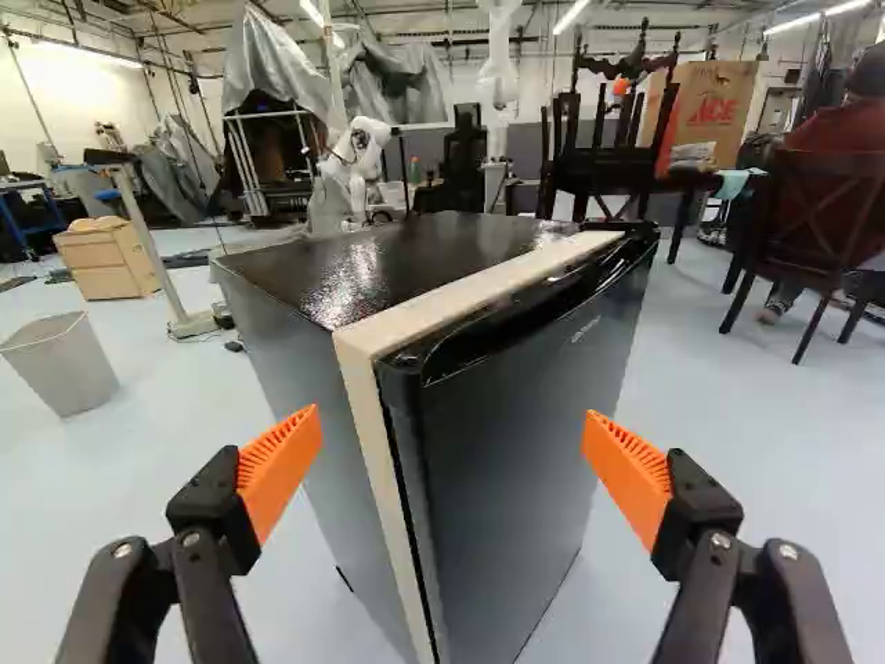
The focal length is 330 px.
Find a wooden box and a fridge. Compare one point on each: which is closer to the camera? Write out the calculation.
Wooden box: at (105, 259), depth ≈ 238.3 cm
Fridge: at (452, 342), depth ≈ 23.1 cm
Compare the depths: 23.1 < 238.3
Closer to the camera: fridge
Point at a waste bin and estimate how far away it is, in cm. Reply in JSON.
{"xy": [78, 363], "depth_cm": 135.3}
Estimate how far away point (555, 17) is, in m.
5.28
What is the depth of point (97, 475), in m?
1.12
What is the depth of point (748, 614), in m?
0.10
